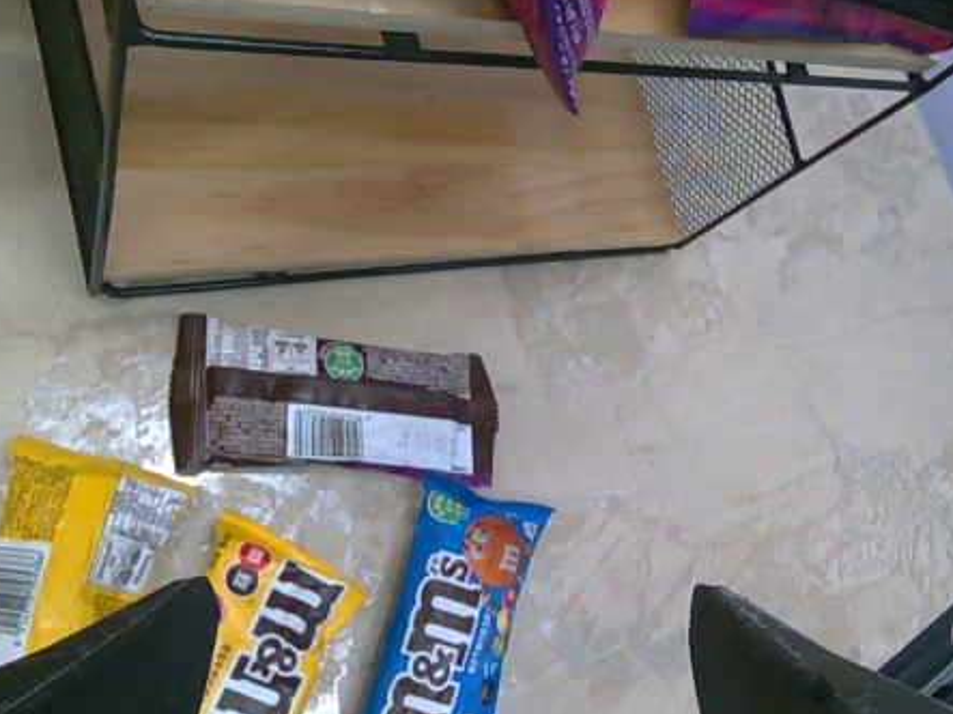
Q: To get to the blue packet at pixel (x=431, y=708) in this view, which way must the brown packet at pixel (x=263, y=396) slide, left or right?
A: right
Q: In the image, is the blue packet at pixel (x=431, y=708) up or down from the brown packet at pixel (x=263, y=396)?
A: down
